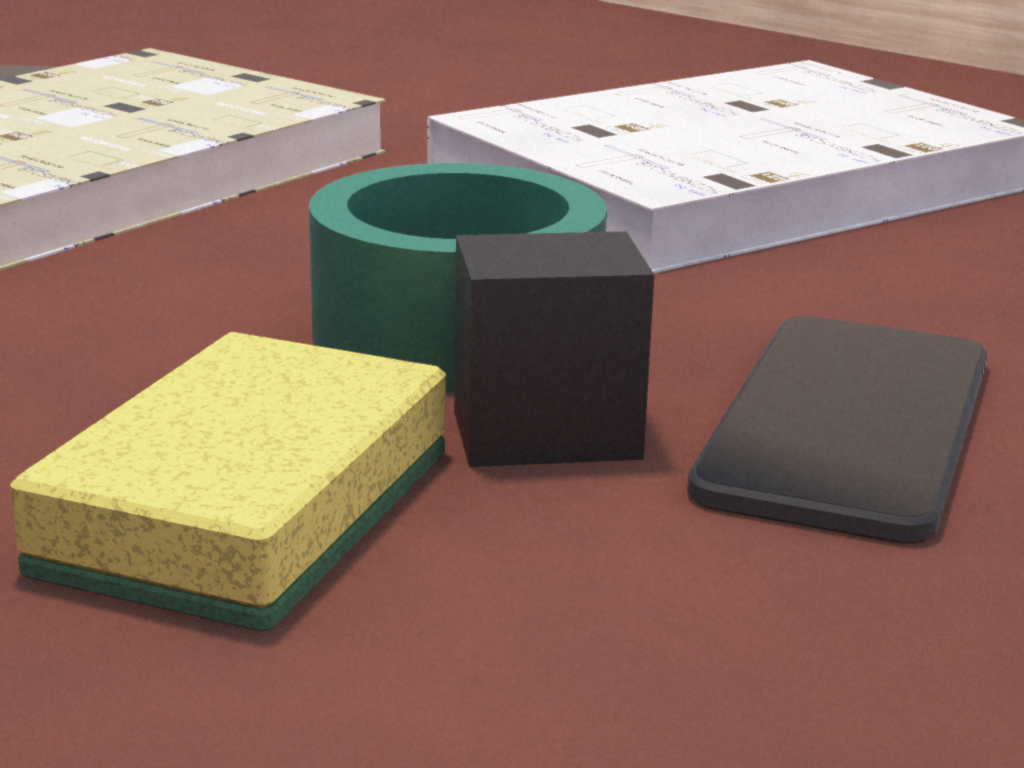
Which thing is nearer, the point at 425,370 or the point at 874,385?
the point at 425,370

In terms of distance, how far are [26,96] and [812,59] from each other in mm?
471

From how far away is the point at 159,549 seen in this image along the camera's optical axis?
1.389ft

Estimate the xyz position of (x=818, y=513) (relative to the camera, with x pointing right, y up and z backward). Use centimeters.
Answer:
(8.5, -3.6, -47.5)

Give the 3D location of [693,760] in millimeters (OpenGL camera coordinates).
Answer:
(40, -83, -377)

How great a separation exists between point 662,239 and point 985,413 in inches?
6.42

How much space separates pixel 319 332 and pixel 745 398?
147 millimetres

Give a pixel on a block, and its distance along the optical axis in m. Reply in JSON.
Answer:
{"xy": [551, 347], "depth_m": 0.498}

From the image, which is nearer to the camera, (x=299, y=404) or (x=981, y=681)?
(x=981, y=681)

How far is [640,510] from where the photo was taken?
48.7 centimetres

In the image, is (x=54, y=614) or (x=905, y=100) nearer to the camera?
(x=54, y=614)

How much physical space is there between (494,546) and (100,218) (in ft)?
0.986

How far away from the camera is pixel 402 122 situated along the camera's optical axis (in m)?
0.875

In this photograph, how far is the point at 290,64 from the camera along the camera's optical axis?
98.9cm

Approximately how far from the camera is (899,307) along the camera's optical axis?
0.643 m

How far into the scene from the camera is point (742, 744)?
1.258 feet

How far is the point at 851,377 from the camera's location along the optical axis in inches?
21.97

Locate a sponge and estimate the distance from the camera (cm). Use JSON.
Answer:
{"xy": [231, 479], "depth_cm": 43.6}

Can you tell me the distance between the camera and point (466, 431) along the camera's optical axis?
51.3cm
